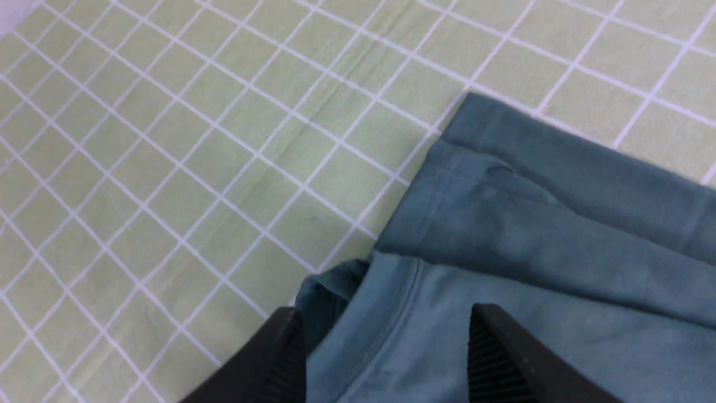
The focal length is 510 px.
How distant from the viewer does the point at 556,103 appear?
12.13 inches

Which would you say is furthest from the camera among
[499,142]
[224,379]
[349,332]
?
[499,142]

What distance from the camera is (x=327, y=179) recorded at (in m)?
0.336

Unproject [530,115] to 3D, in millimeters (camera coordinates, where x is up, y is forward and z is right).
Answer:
(58, 309, 98)

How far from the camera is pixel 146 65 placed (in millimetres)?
436

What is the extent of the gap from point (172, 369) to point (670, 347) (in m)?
0.274

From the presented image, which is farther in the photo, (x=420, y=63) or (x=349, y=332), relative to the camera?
(x=420, y=63)

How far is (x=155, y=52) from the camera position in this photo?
43.9cm

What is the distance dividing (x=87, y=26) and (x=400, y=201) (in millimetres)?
373

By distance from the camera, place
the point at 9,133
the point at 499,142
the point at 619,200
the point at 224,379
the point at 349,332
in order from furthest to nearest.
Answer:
the point at 9,133 > the point at 499,142 > the point at 619,200 > the point at 349,332 > the point at 224,379

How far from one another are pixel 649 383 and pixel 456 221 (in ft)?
0.397

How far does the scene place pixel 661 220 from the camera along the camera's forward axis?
253 millimetres

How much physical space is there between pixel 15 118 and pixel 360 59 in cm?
32.9

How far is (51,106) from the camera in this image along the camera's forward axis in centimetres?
45.3

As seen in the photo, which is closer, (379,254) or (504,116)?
(379,254)

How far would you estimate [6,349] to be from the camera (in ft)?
1.192

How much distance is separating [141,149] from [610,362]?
0.352 meters

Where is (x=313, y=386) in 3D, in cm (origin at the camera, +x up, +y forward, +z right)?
(-8.2, 23.7, -2.6)

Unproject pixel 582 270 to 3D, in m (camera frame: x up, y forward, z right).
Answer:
(-0.029, 0.252, 0.106)

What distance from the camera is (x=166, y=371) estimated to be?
1.045 ft

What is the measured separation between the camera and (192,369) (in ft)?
1.029

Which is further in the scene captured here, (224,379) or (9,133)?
(9,133)

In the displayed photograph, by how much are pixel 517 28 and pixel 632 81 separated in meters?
0.082
